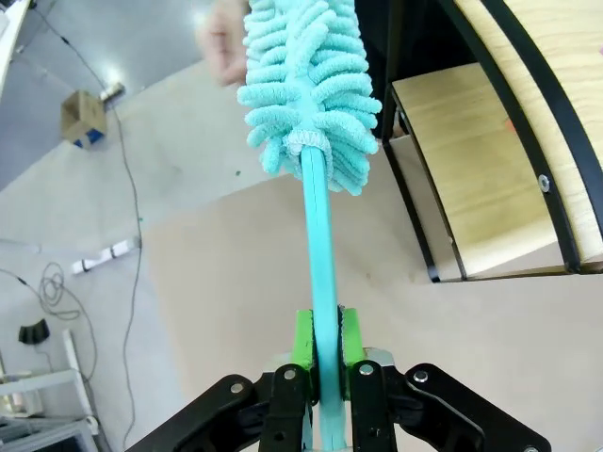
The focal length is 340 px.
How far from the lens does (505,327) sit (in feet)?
1.330

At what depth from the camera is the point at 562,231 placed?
0.365ft

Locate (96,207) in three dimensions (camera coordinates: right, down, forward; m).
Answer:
(-1.139, -0.177, 1.588)

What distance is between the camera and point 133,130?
1.621m

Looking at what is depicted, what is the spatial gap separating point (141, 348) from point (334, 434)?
161.1cm

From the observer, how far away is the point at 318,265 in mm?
130

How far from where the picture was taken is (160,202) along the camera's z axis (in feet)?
4.989

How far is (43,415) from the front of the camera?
4.915 feet

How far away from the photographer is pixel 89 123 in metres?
1.501

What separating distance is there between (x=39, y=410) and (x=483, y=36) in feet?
8.448

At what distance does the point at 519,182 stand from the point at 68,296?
80.03 inches

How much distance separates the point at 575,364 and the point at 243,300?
1.679ft

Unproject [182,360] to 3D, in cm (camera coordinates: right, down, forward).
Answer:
(-19.2, 18.2, 47.3)

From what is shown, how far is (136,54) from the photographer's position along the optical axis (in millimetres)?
1724

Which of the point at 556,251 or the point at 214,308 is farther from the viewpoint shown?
the point at 214,308

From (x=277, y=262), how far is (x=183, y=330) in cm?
18.1

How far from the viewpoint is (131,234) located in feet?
4.990

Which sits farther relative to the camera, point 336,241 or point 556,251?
point 336,241

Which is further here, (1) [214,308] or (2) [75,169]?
(2) [75,169]

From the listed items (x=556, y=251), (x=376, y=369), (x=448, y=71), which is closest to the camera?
(x=376, y=369)

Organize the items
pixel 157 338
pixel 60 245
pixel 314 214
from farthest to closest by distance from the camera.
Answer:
pixel 60 245
pixel 157 338
pixel 314 214

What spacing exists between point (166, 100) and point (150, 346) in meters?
1.260

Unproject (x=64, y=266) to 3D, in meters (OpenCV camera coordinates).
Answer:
(-1.378, 0.150, 1.584)
